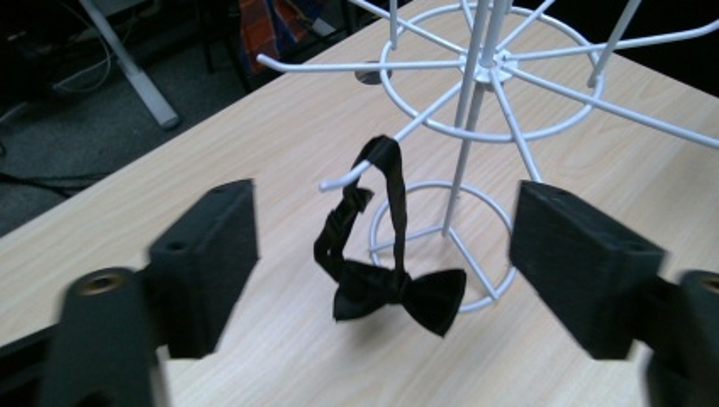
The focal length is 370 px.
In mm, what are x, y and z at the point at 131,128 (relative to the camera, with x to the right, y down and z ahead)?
(-863, -287, 1382)

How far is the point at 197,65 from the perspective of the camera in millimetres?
1549

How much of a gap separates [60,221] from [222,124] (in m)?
0.200

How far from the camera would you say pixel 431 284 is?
0.246 metres

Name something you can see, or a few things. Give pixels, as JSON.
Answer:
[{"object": "rack", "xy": [473, 128]}, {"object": "bow tie", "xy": [399, 294]}]

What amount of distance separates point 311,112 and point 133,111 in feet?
4.278

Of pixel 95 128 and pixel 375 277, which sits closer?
pixel 375 277

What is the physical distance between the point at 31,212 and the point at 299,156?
4.216ft

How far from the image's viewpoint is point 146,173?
1.364ft

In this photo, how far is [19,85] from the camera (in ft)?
4.167

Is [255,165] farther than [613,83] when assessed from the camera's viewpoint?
No

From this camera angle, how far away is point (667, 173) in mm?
379

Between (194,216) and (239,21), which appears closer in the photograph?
(194,216)

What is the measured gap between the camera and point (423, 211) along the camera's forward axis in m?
0.369

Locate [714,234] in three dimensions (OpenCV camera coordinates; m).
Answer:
(0.329, 0.029, 0.339)

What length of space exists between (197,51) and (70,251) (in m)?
1.484

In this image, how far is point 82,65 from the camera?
5.190 ft

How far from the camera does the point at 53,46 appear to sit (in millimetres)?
1556
